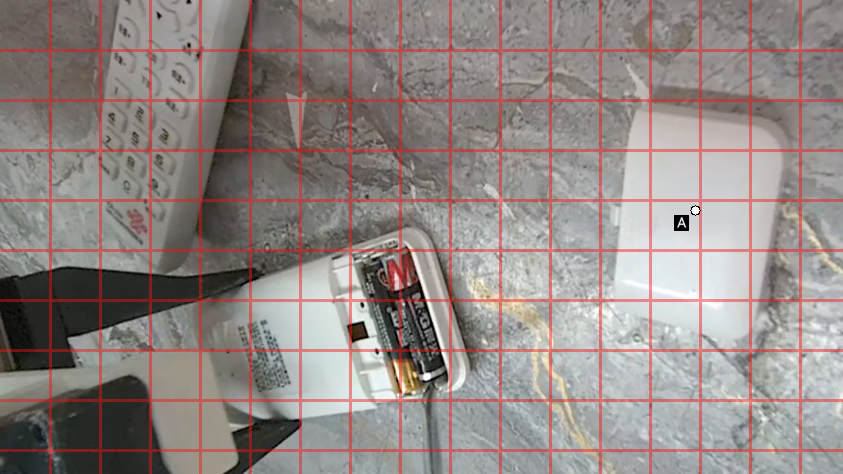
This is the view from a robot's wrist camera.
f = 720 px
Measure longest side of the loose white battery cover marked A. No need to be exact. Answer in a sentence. The estimate for the length of the loose white battery cover marked A is 5 centimeters.
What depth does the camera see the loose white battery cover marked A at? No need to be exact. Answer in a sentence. The camera sees the loose white battery cover marked A at a depth of 18 centimeters.
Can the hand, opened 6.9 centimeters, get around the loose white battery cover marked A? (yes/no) yes
